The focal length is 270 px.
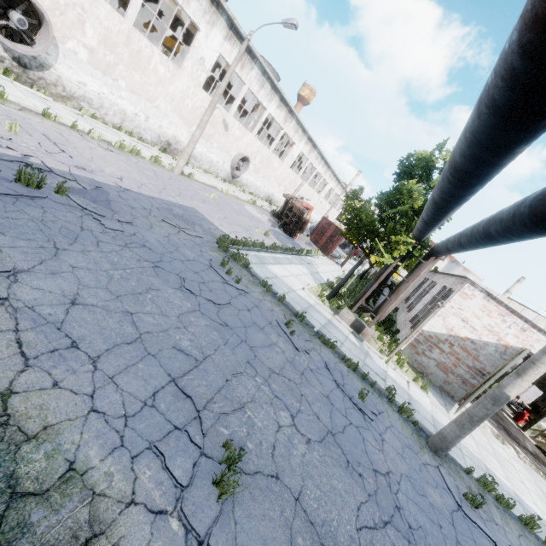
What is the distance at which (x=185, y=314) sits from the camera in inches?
241

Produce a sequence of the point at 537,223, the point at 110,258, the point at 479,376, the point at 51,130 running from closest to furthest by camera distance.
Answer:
the point at 537,223
the point at 110,258
the point at 51,130
the point at 479,376

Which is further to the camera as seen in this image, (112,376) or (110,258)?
(110,258)

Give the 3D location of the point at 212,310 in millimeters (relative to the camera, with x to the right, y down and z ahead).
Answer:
(-1526, 963, 6926)

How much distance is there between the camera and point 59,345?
382cm

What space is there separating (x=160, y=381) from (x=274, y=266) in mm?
9770

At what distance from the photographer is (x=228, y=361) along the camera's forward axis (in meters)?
5.64

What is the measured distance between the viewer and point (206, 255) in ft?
31.6

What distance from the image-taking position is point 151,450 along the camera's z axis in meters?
3.43

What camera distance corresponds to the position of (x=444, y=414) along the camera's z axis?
36.2ft

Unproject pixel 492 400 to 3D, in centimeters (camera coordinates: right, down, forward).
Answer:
(580, 337, 720)

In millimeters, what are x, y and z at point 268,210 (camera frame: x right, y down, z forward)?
(-540, -7217, 31422)

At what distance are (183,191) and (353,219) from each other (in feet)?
30.3

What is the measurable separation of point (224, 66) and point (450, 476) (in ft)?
96.6

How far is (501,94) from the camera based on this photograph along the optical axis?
5.99 feet

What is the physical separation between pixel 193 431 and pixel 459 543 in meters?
5.91

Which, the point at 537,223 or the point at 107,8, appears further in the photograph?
the point at 107,8

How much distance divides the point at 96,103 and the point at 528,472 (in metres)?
28.0

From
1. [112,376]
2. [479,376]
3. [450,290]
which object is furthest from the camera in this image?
[450,290]

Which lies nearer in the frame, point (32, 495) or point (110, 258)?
point (32, 495)

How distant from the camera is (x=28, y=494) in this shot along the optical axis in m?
2.51

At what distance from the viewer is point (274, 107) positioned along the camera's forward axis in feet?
87.8

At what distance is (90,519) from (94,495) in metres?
0.20
